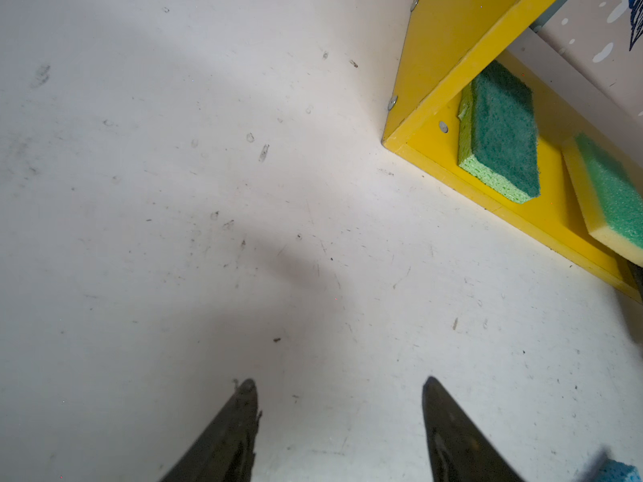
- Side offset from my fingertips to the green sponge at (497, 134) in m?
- Right: 0.121 m
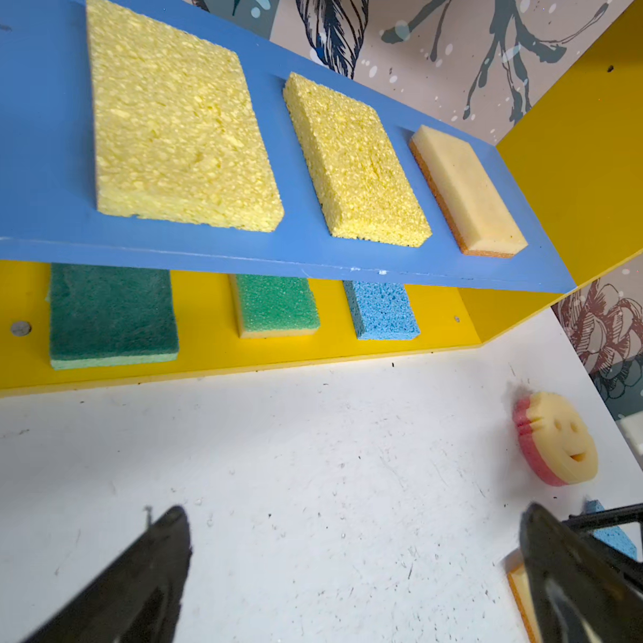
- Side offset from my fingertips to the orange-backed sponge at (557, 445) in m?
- Right: 0.241 m
